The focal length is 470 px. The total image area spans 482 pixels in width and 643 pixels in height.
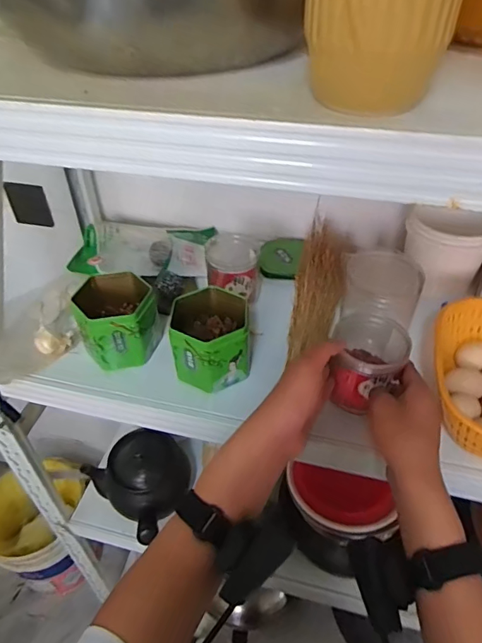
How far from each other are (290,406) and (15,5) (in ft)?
1.329

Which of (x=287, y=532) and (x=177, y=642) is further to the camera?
(x=287, y=532)

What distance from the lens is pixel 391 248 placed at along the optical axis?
2.652ft

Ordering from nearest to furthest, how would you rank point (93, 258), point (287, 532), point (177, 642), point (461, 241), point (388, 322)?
point (177, 642)
point (388, 322)
point (461, 241)
point (93, 258)
point (287, 532)

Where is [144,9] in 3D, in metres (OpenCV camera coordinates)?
(-0.076, -0.247, 0.372)

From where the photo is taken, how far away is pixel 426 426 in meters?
0.430

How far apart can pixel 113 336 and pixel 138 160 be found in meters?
0.278

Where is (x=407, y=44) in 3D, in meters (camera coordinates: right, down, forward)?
(0.099, -0.165, 0.281)

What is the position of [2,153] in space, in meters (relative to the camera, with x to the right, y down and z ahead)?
(-0.189, -0.134, 0.372)

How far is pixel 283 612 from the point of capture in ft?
3.857

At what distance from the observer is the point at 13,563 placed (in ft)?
3.872

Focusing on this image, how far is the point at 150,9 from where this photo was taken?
372 mm

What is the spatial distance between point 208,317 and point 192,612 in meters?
0.341

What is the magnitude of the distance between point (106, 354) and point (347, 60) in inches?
17.58

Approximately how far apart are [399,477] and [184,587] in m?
0.204

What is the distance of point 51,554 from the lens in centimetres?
120.6

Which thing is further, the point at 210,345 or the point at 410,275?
the point at 410,275

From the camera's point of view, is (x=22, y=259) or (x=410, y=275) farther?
(x=22, y=259)

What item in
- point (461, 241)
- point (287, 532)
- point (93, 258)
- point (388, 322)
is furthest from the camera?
point (287, 532)

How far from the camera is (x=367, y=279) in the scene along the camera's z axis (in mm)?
618

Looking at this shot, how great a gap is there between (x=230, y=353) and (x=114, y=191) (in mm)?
485

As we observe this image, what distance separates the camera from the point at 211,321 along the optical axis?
615mm

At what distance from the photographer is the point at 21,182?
85.8cm
